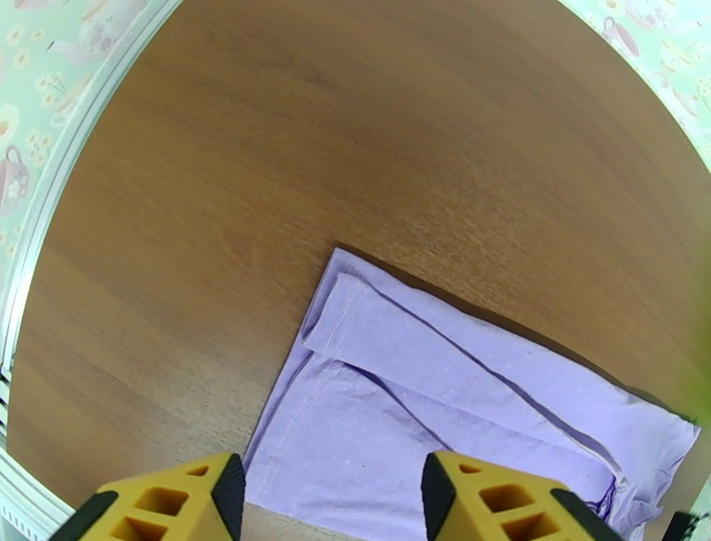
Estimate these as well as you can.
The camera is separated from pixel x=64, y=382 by 0.229 metres.
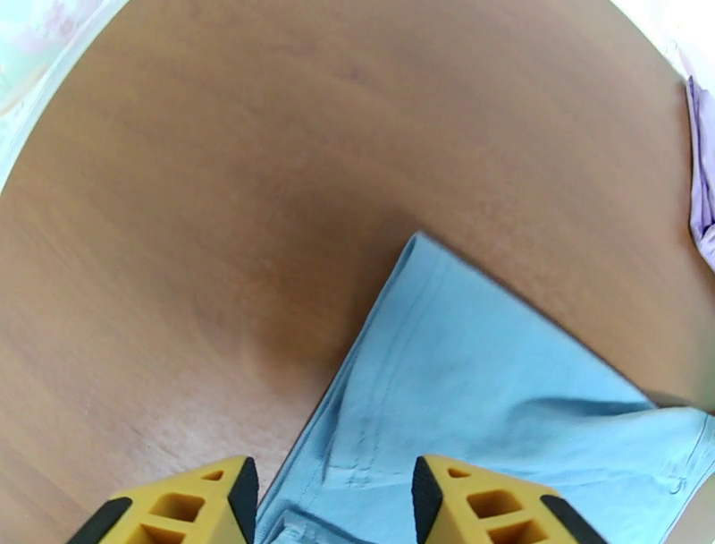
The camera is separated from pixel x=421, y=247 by 0.158 metres.
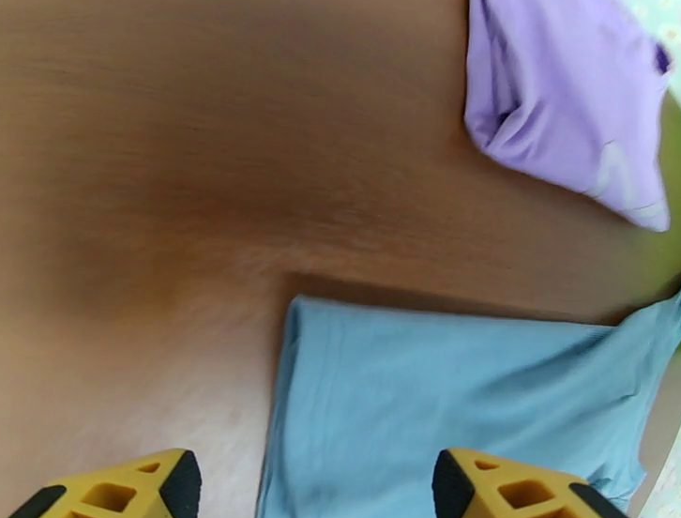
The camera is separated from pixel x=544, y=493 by 0.060 metres.
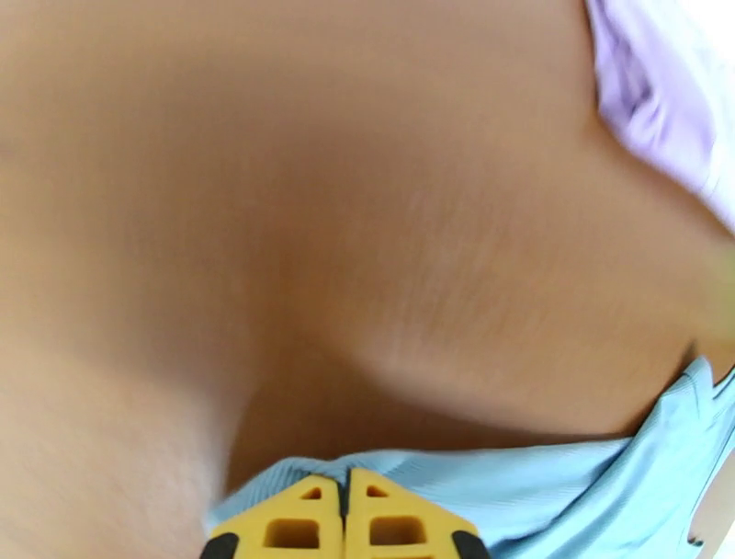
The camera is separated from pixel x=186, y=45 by 0.112 metres.
